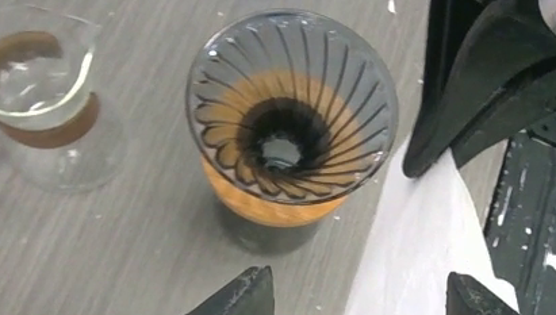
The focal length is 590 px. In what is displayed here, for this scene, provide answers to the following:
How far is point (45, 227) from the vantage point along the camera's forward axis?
47.2 centimetres

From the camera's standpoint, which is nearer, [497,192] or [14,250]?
[14,250]

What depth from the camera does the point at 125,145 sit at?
19.69 inches

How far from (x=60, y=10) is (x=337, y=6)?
24.1 centimetres

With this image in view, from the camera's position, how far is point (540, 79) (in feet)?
0.539

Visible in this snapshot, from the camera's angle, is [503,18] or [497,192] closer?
[503,18]

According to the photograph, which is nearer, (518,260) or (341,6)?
(518,260)

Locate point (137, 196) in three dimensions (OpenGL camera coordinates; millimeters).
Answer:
(-110, -32, -487)

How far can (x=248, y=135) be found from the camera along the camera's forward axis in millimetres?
361

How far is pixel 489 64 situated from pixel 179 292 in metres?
0.352

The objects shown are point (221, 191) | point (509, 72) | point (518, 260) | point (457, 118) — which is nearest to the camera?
point (509, 72)

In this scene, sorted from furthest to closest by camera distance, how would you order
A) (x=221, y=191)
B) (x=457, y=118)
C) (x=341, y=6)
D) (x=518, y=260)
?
(x=341, y=6), (x=518, y=260), (x=221, y=191), (x=457, y=118)

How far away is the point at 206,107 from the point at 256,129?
59mm

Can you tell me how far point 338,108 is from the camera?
351mm

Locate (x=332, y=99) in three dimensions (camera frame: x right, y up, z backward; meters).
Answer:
(0.033, 0.034, -0.352)

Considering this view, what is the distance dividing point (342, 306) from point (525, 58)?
0.346m

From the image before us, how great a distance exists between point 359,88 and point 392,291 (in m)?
0.142

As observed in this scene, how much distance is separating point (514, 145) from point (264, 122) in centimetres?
28.8

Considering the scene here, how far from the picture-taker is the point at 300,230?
0.489 metres

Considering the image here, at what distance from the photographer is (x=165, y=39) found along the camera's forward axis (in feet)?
1.760

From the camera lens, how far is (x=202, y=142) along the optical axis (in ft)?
0.974

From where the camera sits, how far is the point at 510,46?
157 millimetres

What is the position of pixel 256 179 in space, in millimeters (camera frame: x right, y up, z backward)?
(-10, -12, -309)
